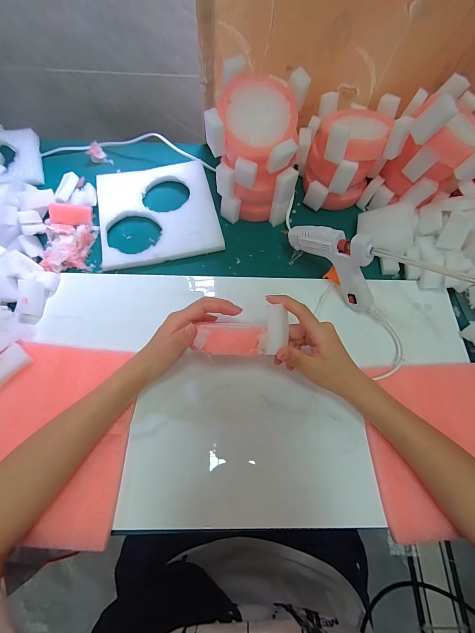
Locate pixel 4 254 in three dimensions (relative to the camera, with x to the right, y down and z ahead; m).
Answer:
(-0.312, -0.083, 0.388)

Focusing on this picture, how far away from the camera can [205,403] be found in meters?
0.34

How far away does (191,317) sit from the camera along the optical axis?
1.015 feet

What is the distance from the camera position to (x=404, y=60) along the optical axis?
393mm

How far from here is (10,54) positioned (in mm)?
524

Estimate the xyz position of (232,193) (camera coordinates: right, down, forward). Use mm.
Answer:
(-7, -179, 421)

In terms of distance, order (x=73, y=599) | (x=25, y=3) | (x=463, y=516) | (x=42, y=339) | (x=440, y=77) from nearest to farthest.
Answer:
1. (x=463, y=516)
2. (x=42, y=339)
3. (x=440, y=77)
4. (x=25, y=3)
5. (x=73, y=599)

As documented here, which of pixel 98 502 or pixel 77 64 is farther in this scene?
pixel 77 64

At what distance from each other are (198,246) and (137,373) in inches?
8.44

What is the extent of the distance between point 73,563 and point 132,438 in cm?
88.1

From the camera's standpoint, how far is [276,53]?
0.38 m

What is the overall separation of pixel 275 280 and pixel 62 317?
292mm

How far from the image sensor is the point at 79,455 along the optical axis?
287 millimetres

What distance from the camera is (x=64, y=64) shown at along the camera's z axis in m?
0.54

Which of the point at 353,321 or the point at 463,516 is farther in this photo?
the point at 353,321

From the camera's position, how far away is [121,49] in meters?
0.52

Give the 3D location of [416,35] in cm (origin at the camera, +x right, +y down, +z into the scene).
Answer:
(22.7, -35.5, 36.5)

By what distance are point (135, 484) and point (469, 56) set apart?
0.69 metres

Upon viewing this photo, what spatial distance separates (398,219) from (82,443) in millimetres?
478

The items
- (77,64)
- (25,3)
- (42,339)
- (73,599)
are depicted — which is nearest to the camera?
(42,339)

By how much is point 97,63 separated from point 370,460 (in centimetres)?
78.3

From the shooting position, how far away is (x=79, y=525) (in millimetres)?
281
